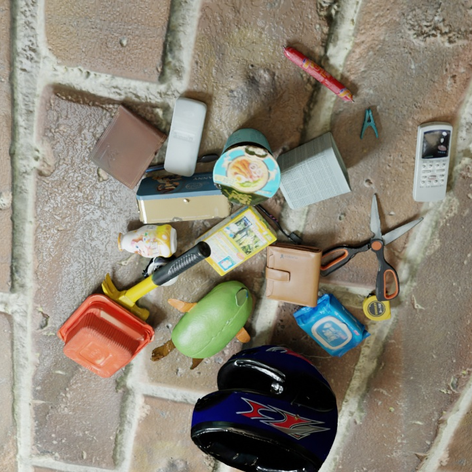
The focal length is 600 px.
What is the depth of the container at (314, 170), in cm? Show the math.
Edges: (279, 187), (343, 161)
Physical size ≈ 12.1 cm
Size in the image = √((343 − 279)² + (187 − 161)²) = 69 px
Depth = focal length × physical size / size in the image = 600 × 12.1 / 69 = 105.2 cm
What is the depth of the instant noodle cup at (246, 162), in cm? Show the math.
Edges: (246, 128), (246, 205)
Physical size ≈ 13.2 cm
Size in the image = 205 − 128 = 77 px
Depth = focal length × physical size / size in the image = 600 × 13.2 / 77 = 102.9 cm
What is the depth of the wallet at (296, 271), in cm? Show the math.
Edges: (294, 244), (294, 304)
Physical size ≈ 11.7 cm
Size in the image = 304 − 244 = 60 px
Depth = focal length × physical size / size in the image = 600 × 11.7 / 60 = 117.0 cm
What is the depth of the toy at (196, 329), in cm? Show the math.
Edges: (151, 360), (249, 290)
Physical size ≈ 24.5 cm
Size in the image = √((249 − 151)² + (360 − 290)²) = 120 px
Depth = focal length × physical size / size in the image = 600 × 24.5 / 120 = 122.5 cm
